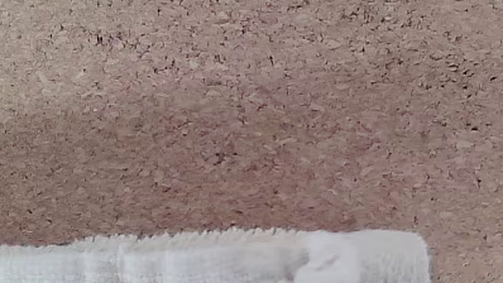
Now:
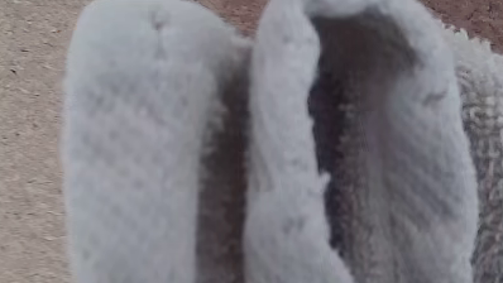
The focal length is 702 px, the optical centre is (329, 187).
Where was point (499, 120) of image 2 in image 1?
out of view
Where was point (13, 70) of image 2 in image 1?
out of view
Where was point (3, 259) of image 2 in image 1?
out of view
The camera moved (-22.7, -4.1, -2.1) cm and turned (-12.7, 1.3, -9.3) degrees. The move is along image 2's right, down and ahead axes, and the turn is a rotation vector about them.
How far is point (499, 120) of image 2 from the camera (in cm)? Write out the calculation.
In image 1: out of view, so can't triangulate
Depth ~ 11.6 cm
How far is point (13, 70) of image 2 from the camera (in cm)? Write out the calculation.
In image 1: out of view, so can't triangulate
Depth ~ 13.7 cm
